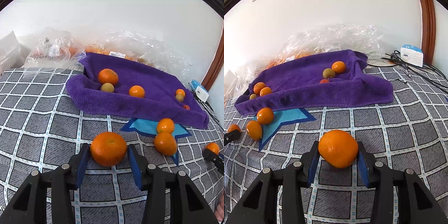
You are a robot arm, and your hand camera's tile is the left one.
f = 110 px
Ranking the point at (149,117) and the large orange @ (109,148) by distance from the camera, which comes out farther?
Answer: point at (149,117)
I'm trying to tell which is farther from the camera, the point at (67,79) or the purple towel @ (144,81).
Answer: purple towel @ (144,81)
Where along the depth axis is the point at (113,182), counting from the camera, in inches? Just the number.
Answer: 3.8
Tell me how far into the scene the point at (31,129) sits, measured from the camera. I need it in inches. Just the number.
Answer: 4.4
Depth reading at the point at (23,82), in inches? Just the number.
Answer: 6.7
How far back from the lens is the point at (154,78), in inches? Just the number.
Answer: 12.9
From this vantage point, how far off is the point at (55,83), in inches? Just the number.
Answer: 7.5
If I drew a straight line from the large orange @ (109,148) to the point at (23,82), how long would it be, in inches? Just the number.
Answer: 9.1
